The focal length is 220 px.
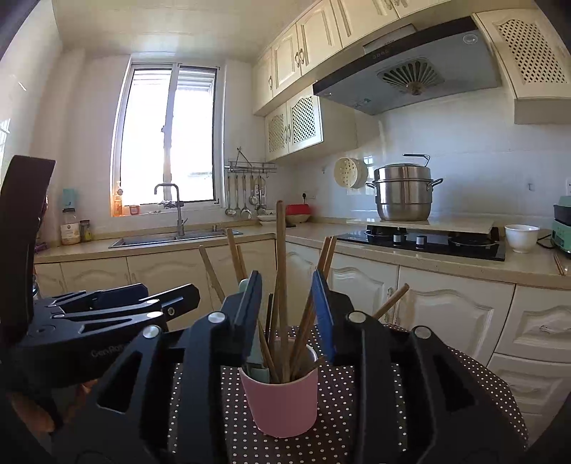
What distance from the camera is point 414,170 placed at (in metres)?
0.804

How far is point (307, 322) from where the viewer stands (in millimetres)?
166

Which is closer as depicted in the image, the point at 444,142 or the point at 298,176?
the point at 444,142

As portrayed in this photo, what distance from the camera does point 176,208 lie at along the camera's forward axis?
1.503 meters

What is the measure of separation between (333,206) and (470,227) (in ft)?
3.991

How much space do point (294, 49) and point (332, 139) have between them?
2.447 feet

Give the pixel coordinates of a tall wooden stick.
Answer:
(281, 264)

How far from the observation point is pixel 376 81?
86.7 cm

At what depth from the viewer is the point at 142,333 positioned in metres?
0.064

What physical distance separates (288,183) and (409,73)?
1.461m

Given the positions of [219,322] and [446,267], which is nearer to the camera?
[219,322]

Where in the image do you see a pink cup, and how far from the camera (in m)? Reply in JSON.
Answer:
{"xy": [282, 403], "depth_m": 0.153}

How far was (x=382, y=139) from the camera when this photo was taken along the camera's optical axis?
1.268 metres

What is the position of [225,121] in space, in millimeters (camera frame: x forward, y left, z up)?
(1709, 530, 846)

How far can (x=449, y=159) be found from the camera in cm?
89.7

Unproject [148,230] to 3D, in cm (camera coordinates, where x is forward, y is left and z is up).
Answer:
(138.9, 101.7, -7.8)

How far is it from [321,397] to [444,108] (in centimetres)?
134.0

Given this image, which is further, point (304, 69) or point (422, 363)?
point (304, 69)

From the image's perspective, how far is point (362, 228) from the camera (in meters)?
1.275
